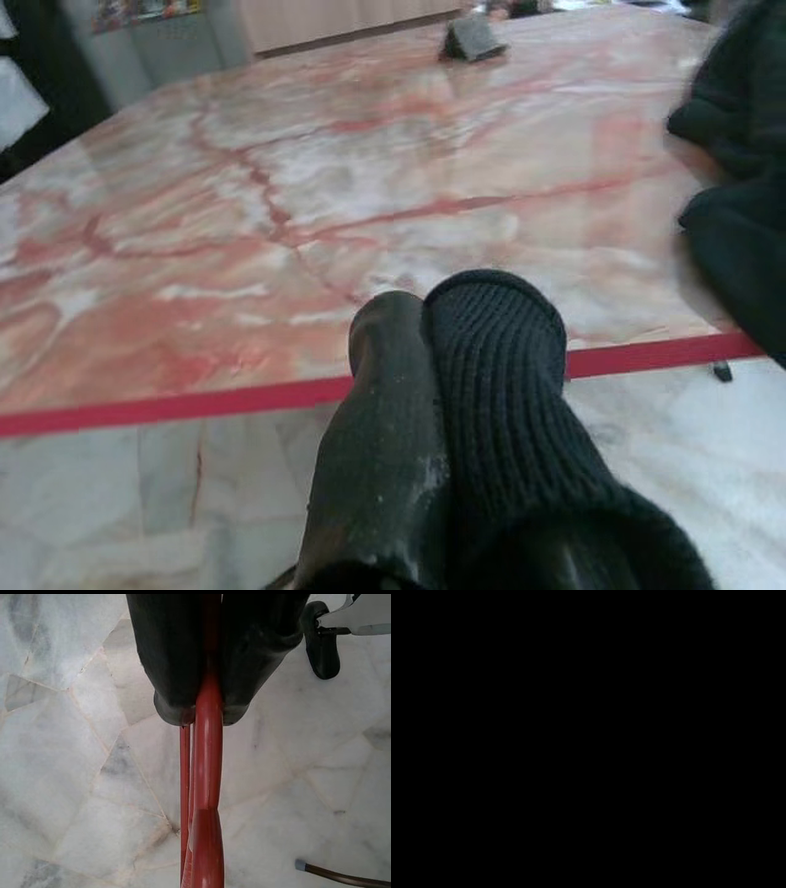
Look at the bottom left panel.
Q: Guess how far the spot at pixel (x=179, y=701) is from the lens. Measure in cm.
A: 7.1cm
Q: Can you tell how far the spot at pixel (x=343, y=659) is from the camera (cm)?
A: 61.7cm
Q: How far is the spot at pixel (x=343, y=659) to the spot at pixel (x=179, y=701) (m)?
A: 0.698m
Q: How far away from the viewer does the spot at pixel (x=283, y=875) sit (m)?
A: 0.656m
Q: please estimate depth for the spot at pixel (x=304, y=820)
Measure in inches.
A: 25.4in
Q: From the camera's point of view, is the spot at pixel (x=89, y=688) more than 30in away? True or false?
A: False
